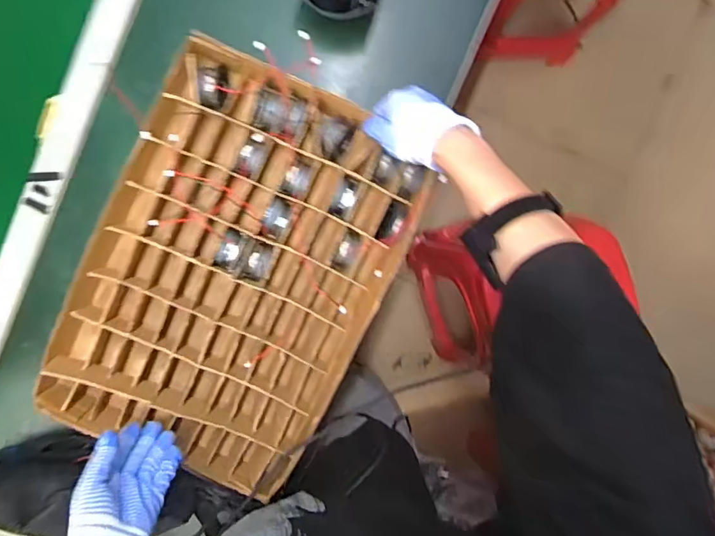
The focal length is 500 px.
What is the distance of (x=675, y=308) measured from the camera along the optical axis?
65.38 inches

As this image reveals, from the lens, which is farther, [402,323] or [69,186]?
[402,323]

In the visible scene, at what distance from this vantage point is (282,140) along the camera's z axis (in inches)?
22.03

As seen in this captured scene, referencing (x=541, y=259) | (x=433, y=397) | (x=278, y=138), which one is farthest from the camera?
(x=433, y=397)

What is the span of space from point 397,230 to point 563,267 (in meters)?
0.22

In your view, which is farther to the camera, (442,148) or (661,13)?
(661,13)

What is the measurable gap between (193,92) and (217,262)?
0.19 m

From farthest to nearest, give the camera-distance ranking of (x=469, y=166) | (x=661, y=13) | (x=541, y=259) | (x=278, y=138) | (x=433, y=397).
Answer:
(x=661, y=13), (x=433, y=397), (x=278, y=138), (x=469, y=166), (x=541, y=259)

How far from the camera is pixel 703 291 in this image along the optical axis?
5.109 feet

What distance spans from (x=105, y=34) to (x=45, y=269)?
29.8 cm

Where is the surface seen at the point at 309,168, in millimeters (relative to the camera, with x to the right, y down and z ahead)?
(-56, -115, 571)

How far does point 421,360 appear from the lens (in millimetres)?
1407

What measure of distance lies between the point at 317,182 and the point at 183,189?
6.31 inches

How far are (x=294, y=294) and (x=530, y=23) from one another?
1.14 metres

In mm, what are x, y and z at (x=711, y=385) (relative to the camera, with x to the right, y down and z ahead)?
(1029, 341, 1527)

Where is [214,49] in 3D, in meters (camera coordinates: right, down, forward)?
(-0.160, -0.244, 0.548)

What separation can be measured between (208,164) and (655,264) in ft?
5.50

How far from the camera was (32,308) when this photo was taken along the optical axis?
0.61m

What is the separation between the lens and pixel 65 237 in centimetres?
62.0

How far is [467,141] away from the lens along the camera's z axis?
0.48m

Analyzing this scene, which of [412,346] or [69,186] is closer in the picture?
[69,186]

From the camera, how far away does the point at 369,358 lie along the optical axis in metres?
1.46

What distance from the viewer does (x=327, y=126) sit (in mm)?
566
